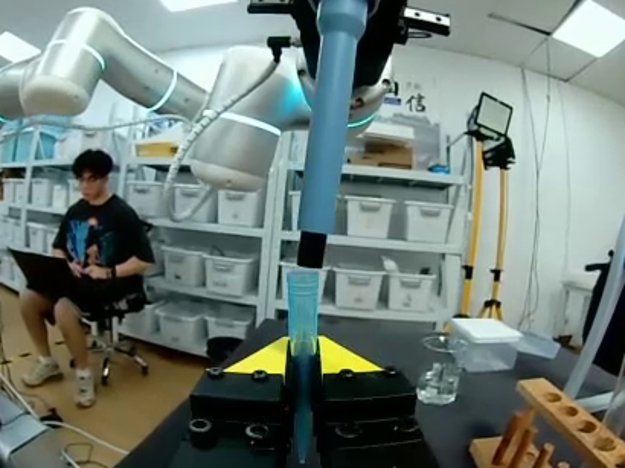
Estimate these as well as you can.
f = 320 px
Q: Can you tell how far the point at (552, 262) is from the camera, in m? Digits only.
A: 2.15
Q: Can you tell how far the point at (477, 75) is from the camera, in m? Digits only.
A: 2.26
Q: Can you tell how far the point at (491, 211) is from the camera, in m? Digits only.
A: 2.20
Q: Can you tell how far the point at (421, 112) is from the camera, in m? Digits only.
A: 2.31
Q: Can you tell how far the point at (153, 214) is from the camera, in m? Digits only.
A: 1.96
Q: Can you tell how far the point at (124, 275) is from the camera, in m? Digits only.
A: 1.50
